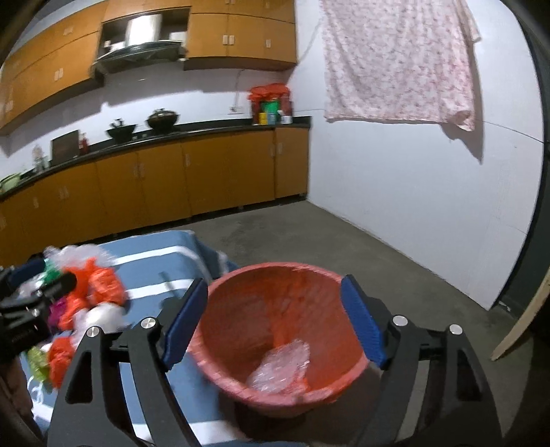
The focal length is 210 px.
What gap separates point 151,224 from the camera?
156.1 cm

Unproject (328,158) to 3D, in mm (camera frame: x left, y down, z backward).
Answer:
(-462, -561, -1736)

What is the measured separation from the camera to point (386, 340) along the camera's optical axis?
0.064 m

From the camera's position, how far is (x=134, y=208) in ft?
4.730

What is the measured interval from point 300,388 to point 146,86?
2426 mm

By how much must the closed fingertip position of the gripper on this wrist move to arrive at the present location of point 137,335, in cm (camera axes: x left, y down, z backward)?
(5.4, 0.6, 7.0)

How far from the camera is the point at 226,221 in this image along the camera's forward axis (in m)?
1.773

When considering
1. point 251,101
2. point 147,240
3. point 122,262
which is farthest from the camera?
point 251,101

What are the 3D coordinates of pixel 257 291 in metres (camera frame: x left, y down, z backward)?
(0.035, 0.135, -0.407)

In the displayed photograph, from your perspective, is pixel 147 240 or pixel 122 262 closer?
pixel 122 262

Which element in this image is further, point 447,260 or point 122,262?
point 447,260

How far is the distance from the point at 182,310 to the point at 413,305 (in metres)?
1.095

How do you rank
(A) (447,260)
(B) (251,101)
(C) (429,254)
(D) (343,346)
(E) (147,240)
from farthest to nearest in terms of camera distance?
(B) (251,101) > (C) (429,254) > (A) (447,260) > (E) (147,240) > (D) (343,346)

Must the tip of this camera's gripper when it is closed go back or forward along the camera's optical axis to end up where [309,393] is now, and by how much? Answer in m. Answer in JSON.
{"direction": "forward", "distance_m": 0.038}

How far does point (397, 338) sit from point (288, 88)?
2450 millimetres

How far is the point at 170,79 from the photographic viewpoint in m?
1.561

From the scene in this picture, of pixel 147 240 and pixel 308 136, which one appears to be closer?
pixel 147 240

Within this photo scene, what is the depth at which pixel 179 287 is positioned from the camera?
13.23 inches

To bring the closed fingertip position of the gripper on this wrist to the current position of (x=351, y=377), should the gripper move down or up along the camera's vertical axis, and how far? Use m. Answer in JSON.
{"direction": "down", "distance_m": 0.138}

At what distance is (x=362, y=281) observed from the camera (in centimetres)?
104.2

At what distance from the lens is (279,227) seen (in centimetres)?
164.8

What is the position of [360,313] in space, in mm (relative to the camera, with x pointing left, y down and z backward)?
(-39, 41, -85)

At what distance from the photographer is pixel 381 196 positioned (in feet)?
4.329

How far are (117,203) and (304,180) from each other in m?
1.731

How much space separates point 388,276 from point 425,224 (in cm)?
38.5

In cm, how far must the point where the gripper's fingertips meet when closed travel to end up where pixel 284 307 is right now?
32.9

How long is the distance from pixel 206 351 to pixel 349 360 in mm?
209
